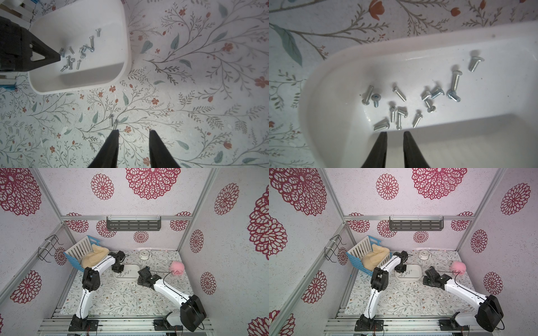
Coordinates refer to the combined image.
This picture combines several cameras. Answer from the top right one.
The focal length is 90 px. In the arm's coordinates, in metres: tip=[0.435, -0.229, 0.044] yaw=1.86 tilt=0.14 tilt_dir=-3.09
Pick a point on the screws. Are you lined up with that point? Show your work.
Screws: at (399, 93)
Where the gripper would land: (396, 114)
Gap right in the picture ≈ 0.004 m
Gap up in the picture ≈ 0.028 m
Picture right, in the arm's axes = (cos(yaw), sin(yaw)) = (cos(1.86), sin(1.86)) = (-0.285, 0.958)
Picture up, in the arm's axes = (-sin(yaw), cos(yaw)) = (-0.958, -0.285)
Move = gap right × picture right + gap up × picture up = 0.004 × (-0.285, 0.958) + 0.028 × (-0.958, -0.285) = (-0.028, -0.004) m
Target = tip + move = (0.435, -0.229) + (-0.028, -0.004) = (0.407, -0.233) m
Distance to move = √((-0.028)² + (-0.004)²) = 0.028 m
Lined up (within 0.02 m)? 0.028 ≥ 0.02, so no
